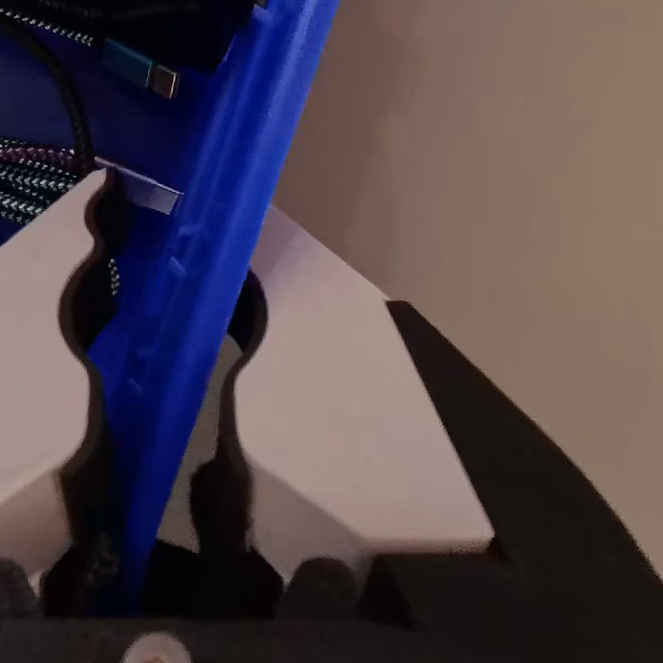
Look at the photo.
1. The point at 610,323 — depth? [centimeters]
roughly 21.0 centimeters
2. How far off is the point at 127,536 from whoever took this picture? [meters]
roughly 0.104 meters
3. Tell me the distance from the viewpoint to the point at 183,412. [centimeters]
roughly 9.8 centimeters
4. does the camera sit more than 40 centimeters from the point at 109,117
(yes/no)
no
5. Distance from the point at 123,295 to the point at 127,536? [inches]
roughly 3.1 inches
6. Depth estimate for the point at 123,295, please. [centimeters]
roughly 16.5 centimeters
